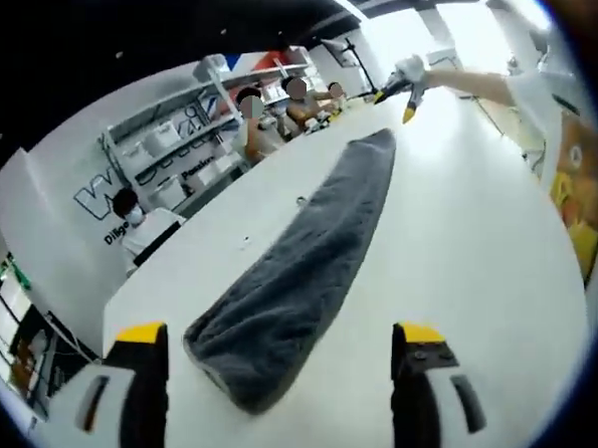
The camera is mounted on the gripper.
<question>Is it the case that the point at (169, 87) lies farther from the camera than the grey towel @ (305, 276)? (Y/N)</question>
<answer>Y</answer>
<question>If you measured from the camera, how much farther would the point at (122, 153) be than the point at (189, 341)?</question>
<answer>about 140.3 centimetres</answer>
<question>How far back from the lens is the point at (295, 289)?</question>
<answer>about 24.5 centimetres</answer>
